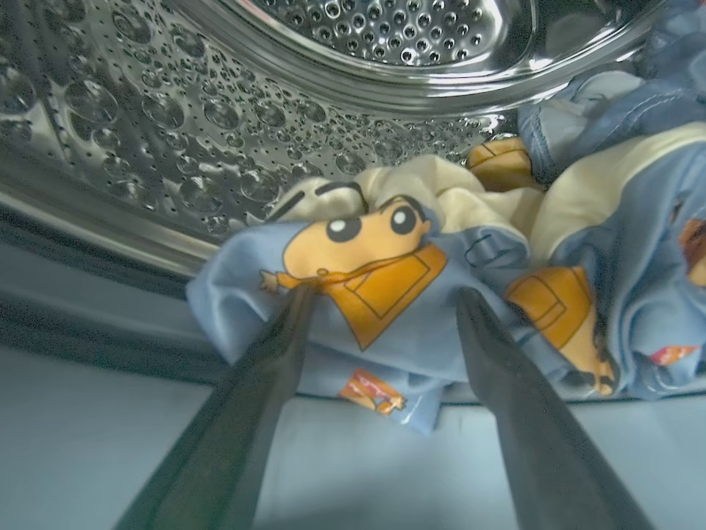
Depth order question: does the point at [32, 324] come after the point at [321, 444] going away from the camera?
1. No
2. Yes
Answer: 1
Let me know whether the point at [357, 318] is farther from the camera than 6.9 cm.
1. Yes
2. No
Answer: 1
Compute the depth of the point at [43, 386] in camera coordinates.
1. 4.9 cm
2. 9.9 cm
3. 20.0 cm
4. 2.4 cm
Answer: 2
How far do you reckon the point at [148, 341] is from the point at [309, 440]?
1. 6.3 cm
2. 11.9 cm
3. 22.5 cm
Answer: 1
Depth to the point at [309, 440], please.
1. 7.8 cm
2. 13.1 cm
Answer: 2
